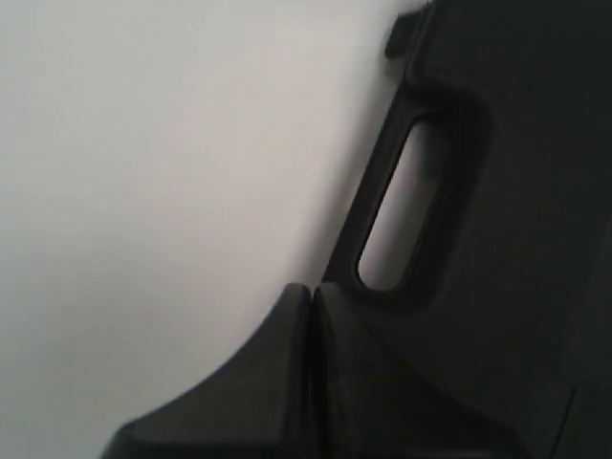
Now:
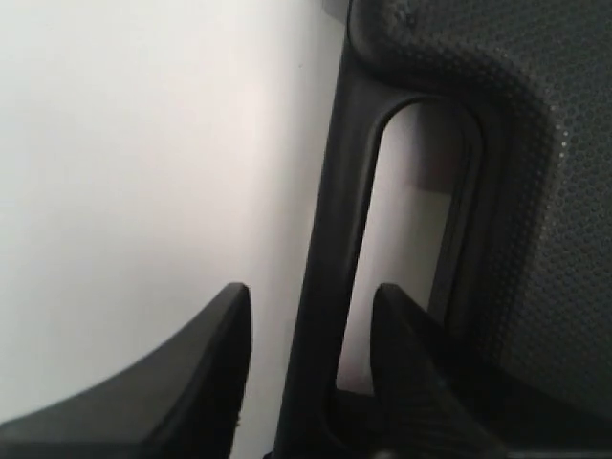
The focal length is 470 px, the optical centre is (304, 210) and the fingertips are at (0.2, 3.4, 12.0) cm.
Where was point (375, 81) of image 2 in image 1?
[411, 101]
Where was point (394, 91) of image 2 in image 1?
[421, 106]
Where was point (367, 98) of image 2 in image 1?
[405, 110]
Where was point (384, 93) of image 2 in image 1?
[415, 107]
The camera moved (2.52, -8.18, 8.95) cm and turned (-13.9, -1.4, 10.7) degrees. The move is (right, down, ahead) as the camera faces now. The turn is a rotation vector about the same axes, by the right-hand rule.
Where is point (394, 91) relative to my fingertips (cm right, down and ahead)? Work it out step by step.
In image 1: (421, 106)
Lens distortion: small
With the camera's turn undone = (421, 106) rotated by (13.9, 1.4, -10.7) degrees = (410, -48)
Disparity in y = -48 - 91 = -139 px
Pixels from centre = -48 - 210 = -258 px
Depth = (focal length × move down - pixels from centre × move ahead) / disparity = (470 × (-8.18) - (-258) × 8.95) / (-139) = (-3844.6 - (-2309.1)) / (-139) = -1535.5 / (-139) = 11.0 cm
Right of the camera = (x - centre x) × depth / focal length = (394 - 304) × 11.0 / 470 = 2.1 cm
Down from the camera = (y - centre y) × depth / focal length = (91 - 210) × 11.0 / 470 = -2.8 cm
Offset = (right, down, depth) - fingertips = (2.1, -2.8, 11.0) - (0.2, 3.4, 12.0) = (1.9, -6.2, -1.0) cm
Is that point where the fingertips would close? no
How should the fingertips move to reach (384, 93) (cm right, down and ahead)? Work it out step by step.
In image 1: (415, 107)
Lens distortion: small
With the camera's turn undone = (415, 107) rotated by (13.9, 1.4, -10.7) degrees = (404, -45)
Disparity in y = -45 - 93 = -138 px
Pixels from centre = -45 - 210 = -255 px
Depth = (focal length × move down - pixels from centre × move ahead) / disparity = (470 × (-8.18) - (-255) × 8.95) / (-138) = (-3844.6 - (-2282.25)) / (-138) = -1562.35 / (-138) = 11.3 cm
Right of the camera = (x - centre x) × depth / focal length = (384 - 304) × 11.3 / 470 = 1.9 cm
Down from the camera = (y - centre y) × depth / focal length = (93 - 210) × 11.3 / 470 = -2.8 cm
Offset = (right, down, depth) - fingertips = (1.9, -2.8, 11.3) - (0.2, 3.4, 12.0) = (1.7, -6.2, -0.7) cm
Is that point where the fingertips would close? no
